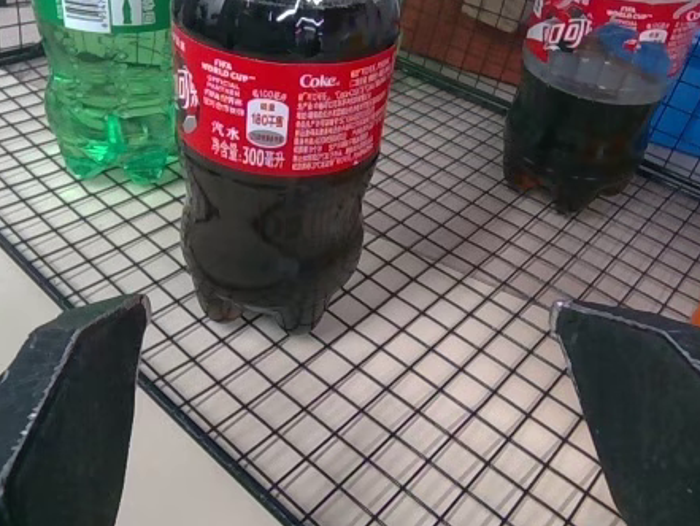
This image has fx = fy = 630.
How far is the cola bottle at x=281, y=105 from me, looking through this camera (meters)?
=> 0.167
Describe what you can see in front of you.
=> Two bottles of dark soda with red labels and a green bottle stand in a black wire basket, with the dark fingers of your gripper at the sides.
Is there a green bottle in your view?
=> Yes, there is.
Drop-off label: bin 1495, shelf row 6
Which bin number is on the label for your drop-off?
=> The label says bin 1495.
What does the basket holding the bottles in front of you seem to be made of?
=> Black metal wire.
